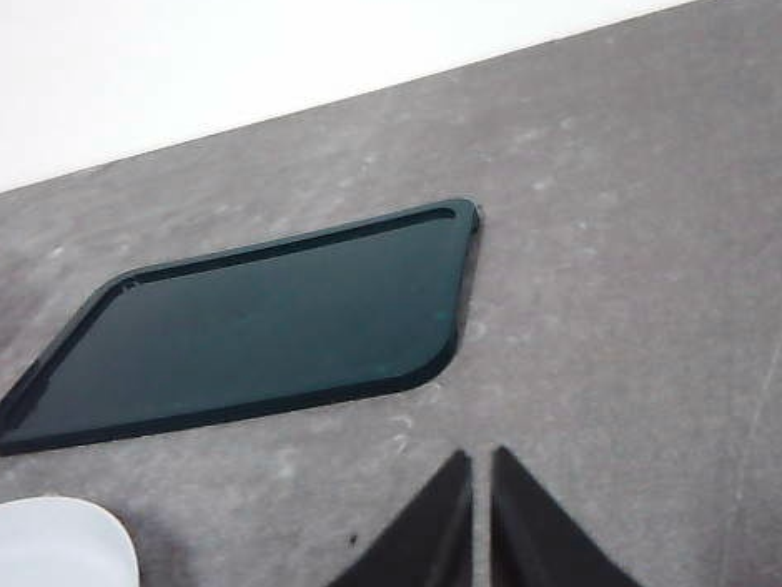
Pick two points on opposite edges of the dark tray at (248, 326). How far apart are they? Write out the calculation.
True size: about 27.0 cm
Edge pixels: (12, 387), (470, 285)
Apparent size = sqrt((470 - 12)^2 + (387 - 285)^2) = 469 px
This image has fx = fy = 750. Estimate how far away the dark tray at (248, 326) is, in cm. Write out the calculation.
Depth = focal length * true size / apparent size = 750 * 27.0 / 469 = 43.2 cm
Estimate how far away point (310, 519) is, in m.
0.29
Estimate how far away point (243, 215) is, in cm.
55.7
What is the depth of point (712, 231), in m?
0.36
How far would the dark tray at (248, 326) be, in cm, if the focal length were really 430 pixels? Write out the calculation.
Depth = focal length * true size / apparent size = 430 * 27.0 / 469 = 24.8 cm
